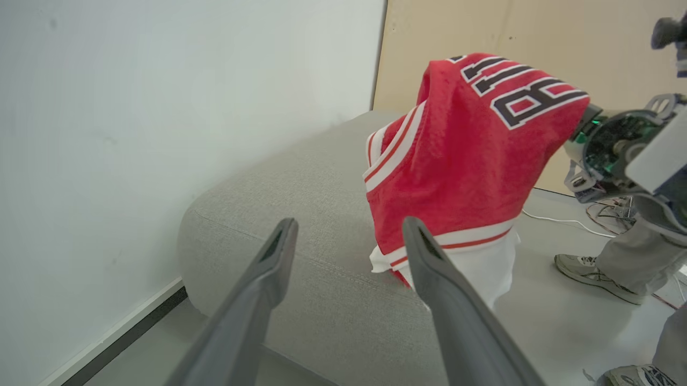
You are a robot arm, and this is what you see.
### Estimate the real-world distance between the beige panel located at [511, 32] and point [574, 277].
About 1.063 m

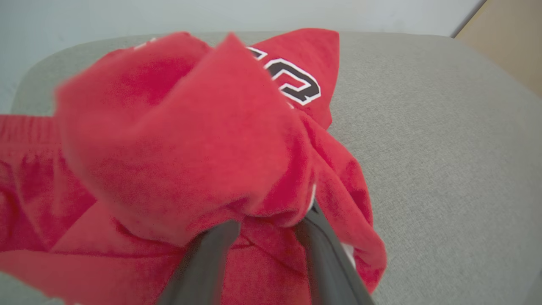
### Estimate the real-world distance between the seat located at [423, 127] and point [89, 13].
About 0.501 m

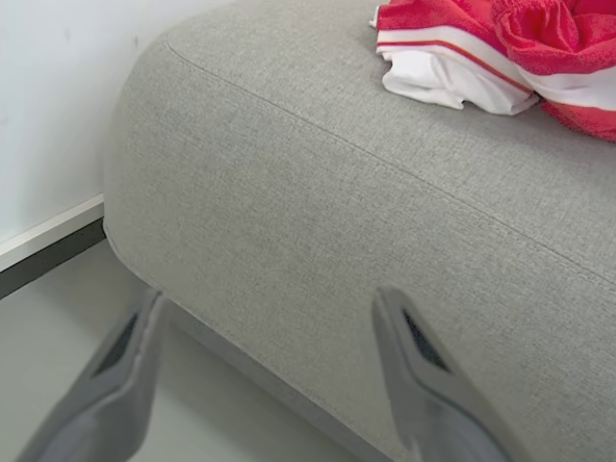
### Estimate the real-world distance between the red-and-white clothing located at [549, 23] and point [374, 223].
About 0.172 m

